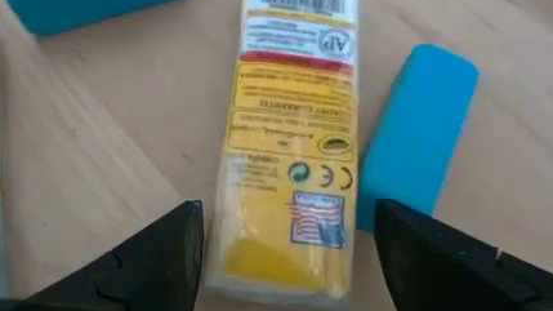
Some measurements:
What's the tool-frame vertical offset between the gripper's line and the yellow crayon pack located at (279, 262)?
Down 5 millimeters.
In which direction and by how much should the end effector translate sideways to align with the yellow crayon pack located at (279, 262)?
Left 3 millimeters.
